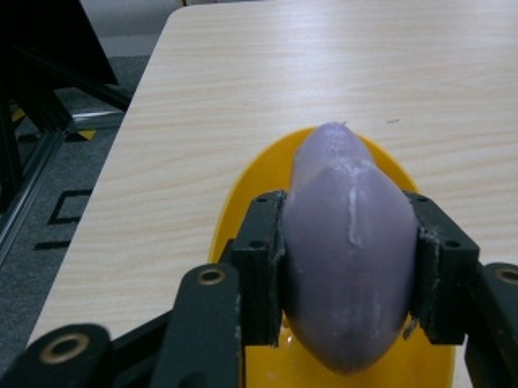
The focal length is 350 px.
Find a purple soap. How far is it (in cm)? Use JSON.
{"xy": [350, 227], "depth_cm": 7.2}
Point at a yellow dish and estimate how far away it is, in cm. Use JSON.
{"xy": [269, 372], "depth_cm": 14.4}
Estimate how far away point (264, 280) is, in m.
0.075
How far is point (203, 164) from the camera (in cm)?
22.2
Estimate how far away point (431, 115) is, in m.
0.245
